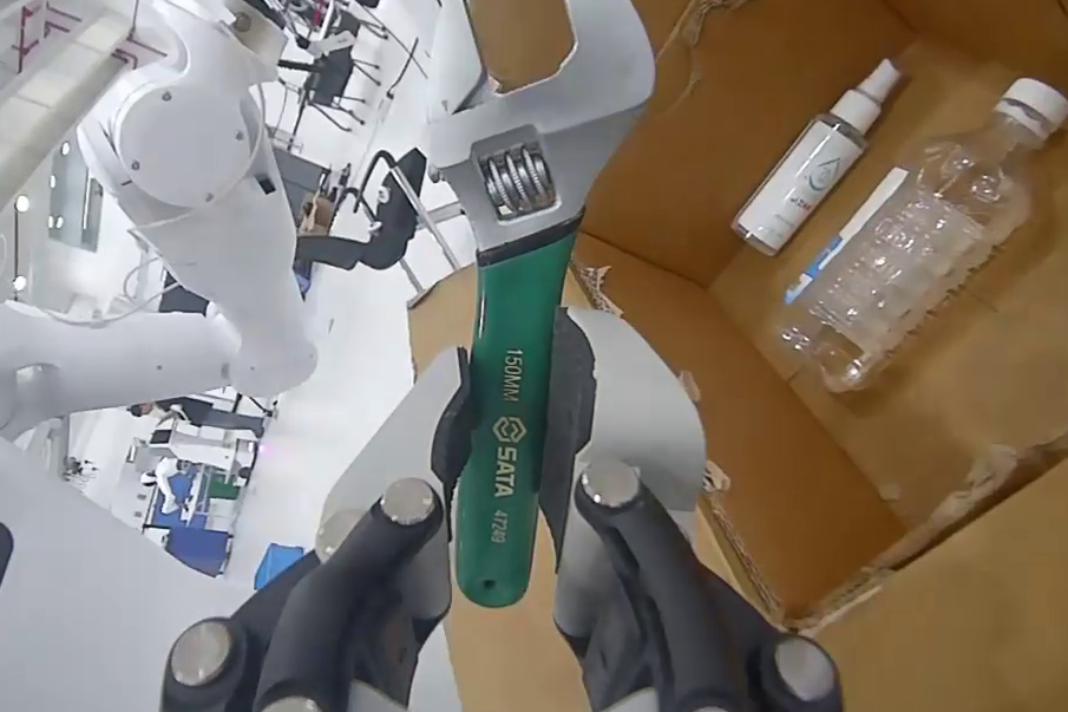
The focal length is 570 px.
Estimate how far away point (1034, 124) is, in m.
0.255
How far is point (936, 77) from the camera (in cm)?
33.3
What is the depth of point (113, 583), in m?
0.366
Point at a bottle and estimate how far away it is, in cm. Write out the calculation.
Location: (943, 217)
Endpoints: (800, 355), (1061, 94)
Size in pixels = sqrt((1061 - 800)**2 + (355 - 94)**2) = 369 px
Actual size ~ 17.9 cm
Depth = focal length * actual size / size in pixels = 570 * 17.9 / 369 = 27.7 cm
